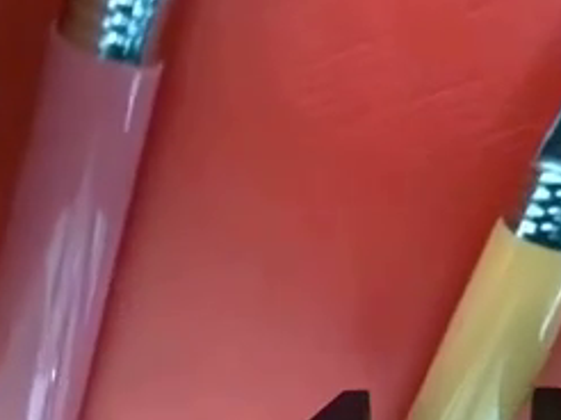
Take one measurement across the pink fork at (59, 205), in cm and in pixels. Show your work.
Actual size ~ 1.4 cm
Opposite edges: (15, 195), (126, 221)
Apparent size = sqrt((126 - 15)**2 + (221 - 195)**2) = 114 px
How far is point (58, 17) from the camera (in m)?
0.087
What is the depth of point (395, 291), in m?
0.104
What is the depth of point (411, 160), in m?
0.094
